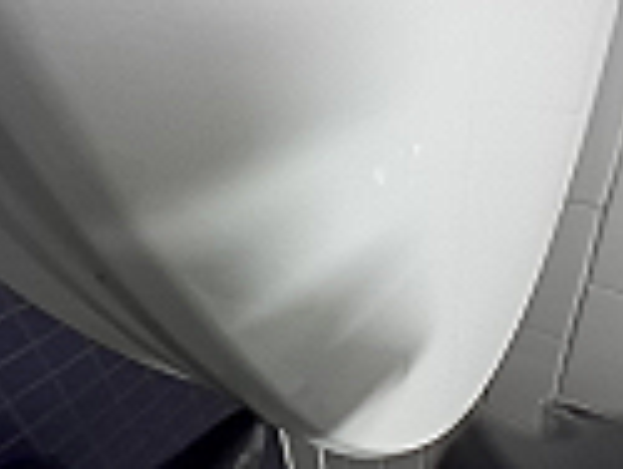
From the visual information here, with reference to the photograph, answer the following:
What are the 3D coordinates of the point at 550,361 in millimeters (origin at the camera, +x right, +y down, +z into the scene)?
(263, 140, 478)

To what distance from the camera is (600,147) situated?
0.361 m

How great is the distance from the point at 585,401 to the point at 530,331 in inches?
3.81

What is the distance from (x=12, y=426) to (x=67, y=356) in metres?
0.094

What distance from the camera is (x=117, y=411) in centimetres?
63.6

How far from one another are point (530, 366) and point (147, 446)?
1.879 ft

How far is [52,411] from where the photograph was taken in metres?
0.558

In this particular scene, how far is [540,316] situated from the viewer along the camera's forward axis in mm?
463

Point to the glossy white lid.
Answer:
(281, 187)

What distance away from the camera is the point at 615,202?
1.218 feet

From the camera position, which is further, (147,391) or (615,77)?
(147,391)

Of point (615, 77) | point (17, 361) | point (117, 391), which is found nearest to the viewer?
point (615, 77)

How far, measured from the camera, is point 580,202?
0.390 metres

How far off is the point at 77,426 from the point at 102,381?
0.063 m

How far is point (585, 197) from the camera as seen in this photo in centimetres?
38.5

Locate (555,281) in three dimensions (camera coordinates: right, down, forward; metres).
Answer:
(0.244, 0.047, 0.436)

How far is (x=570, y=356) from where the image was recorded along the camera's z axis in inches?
18.13

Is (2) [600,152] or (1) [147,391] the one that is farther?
(1) [147,391]
